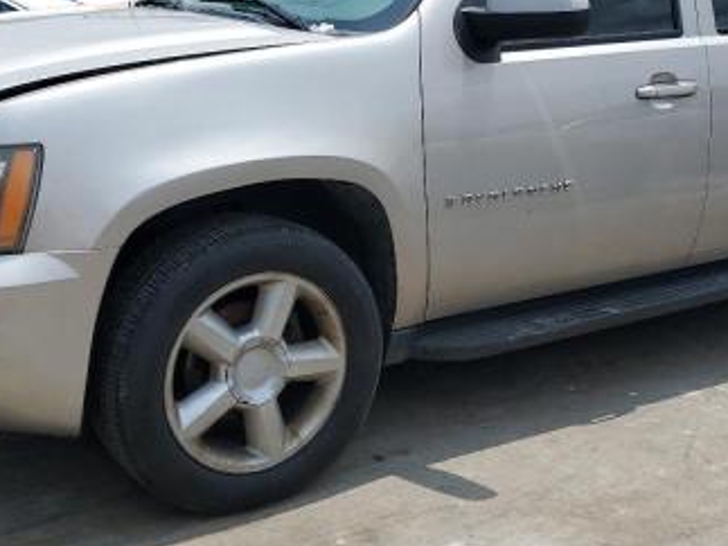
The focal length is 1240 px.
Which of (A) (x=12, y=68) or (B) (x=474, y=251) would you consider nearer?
(A) (x=12, y=68)

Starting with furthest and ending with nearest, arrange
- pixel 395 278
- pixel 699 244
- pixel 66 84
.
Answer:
pixel 699 244
pixel 395 278
pixel 66 84

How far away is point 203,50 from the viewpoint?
11.1ft

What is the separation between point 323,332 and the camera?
3588 millimetres

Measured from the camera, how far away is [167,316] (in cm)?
321

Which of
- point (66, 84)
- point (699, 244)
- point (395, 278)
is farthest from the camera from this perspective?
point (699, 244)

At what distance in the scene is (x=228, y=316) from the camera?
11.4ft

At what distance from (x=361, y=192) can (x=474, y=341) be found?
640mm

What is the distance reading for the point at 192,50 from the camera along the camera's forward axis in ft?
11.0

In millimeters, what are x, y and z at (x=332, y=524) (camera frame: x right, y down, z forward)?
(-87, 701, 3520)

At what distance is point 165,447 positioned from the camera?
10.8 feet

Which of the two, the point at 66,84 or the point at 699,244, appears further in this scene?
the point at 699,244

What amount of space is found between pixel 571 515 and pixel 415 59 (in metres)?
1.40

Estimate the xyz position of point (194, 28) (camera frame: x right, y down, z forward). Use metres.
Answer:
(-0.49, -0.71, 3.61)

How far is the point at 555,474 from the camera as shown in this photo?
12.7 feet

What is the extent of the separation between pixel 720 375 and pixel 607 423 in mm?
749

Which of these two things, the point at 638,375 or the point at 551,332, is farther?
the point at 638,375

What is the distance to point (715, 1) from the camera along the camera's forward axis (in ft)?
14.4

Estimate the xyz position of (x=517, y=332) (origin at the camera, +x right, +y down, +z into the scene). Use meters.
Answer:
(0.49, 0.19, 3.97)

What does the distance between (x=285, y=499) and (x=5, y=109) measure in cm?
137

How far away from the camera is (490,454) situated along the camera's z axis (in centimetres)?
403

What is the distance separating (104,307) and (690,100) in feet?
7.05

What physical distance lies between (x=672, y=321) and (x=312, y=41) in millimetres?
2639
